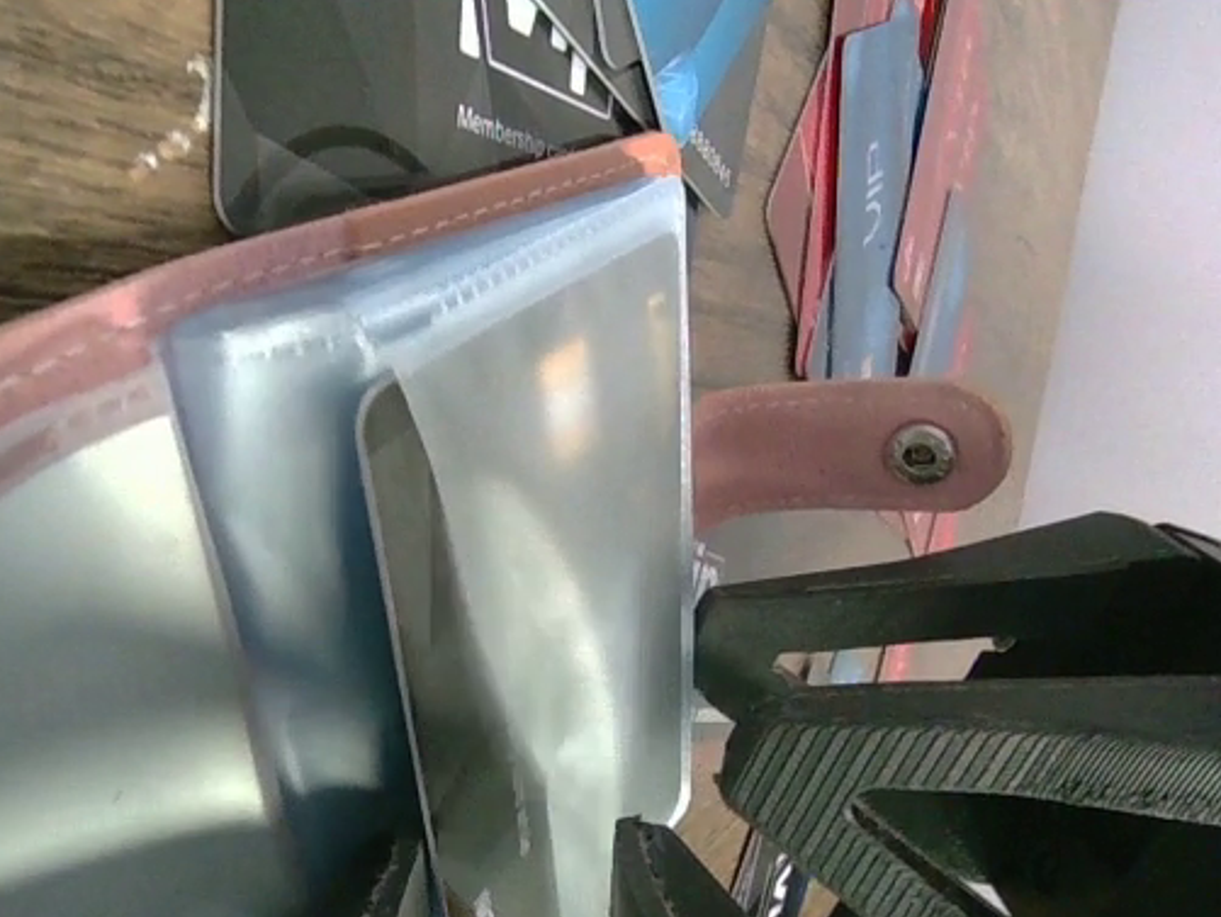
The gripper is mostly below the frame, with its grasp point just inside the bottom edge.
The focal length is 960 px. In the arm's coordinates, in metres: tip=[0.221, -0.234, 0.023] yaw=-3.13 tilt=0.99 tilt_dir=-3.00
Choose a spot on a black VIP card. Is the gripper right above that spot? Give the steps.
Black VIP card: at (482, 796)
Where the gripper would land: (509, 878)
Error right in the picture: about -0.004 m
Error up in the picture: about 0.011 m
Picture right, in the arm's axes = (cos(yaw), sin(yaw)) = (cos(-3.13), sin(-3.13)) = (-1.000, -0.012)
Picture up, in the arm's axes = (-sin(yaw), cos(yaw)) = (0.012, -1.000)
Move = error right * picture right + error up * picture up = -0.004 * (-1.000, -0.012) + 0.011 * (0.012, -1.000) = (0.004, -0.011) m
Goal = tip + move = (0.221, -0.234) + (0.004, -0.011) = (0.225, -0.245) m
Distance to move = sqrt(0.004^2 + (-0.011)^2) = 0.012 m
Lined up (within 0.02 m)? 0.012 < 0.02, so yes
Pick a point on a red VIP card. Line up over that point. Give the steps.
Red VIP card: at (957, 91)
Where the gripper would land: (509, 878)
Error right in the picture: about 0.228 m
Error up in the picture: about 0.094 m
Picture right, in the arm's axes = (cos(yaw), sin(yaw)) = (cos(-3.13), sin(-3.13)) = (-1.000, -0.012)
Picture up, in the arm's axes = (-sin(yaw), cos(yaw)) = (0.012, -1.000)
Move = error right * picture right + error up * picture up = 0.228 * (-1.000, -0.012) + 0.094 * (0.012, -1.000) = (-0.227, -0.097) m
Goal = tip + move = (0.221, -0.234) + (-0.227, -0.097) = (-0.006, -0.331) m
Distance to move = sqrt((-0.227)^2 + (-0.097)^2) = 0.247 m
Already lined up (within 0.02 m)? 0.247 >= 0.02, so no
